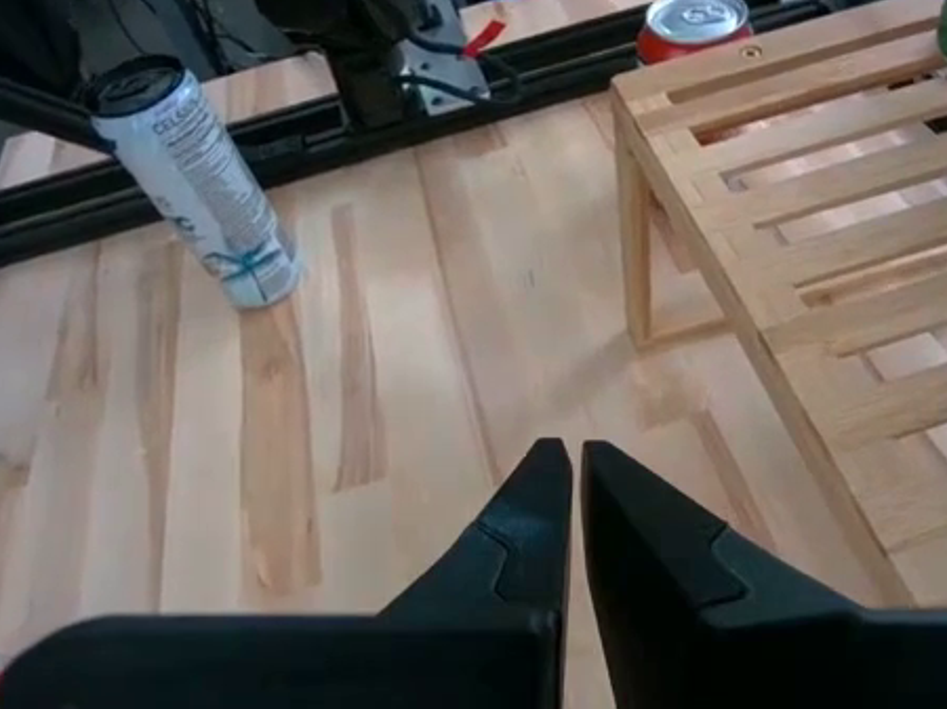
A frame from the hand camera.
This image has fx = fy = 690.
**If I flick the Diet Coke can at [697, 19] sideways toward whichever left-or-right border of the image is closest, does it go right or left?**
Right

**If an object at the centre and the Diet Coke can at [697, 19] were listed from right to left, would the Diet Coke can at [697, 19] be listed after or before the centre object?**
Before

